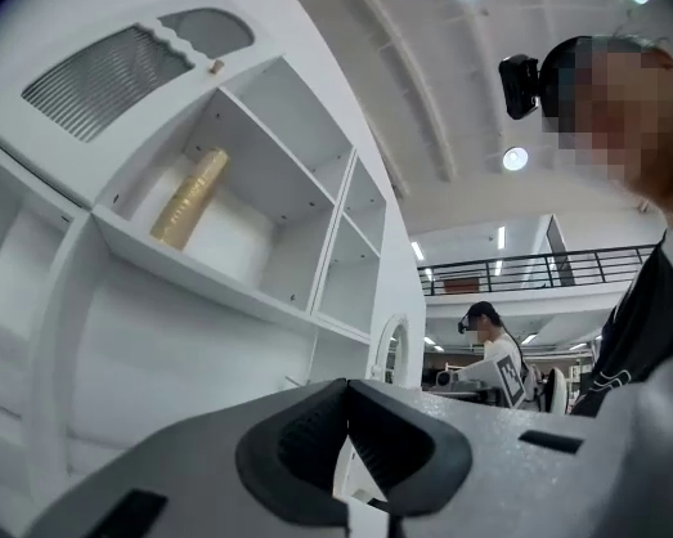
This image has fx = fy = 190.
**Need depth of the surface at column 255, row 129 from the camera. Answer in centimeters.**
35.8

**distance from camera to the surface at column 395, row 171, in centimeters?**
493.4

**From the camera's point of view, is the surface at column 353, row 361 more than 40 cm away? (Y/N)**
Y

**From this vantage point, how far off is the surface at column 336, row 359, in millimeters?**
642

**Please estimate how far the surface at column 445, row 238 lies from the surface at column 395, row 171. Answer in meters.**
2.379

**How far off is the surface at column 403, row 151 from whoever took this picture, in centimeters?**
438.3

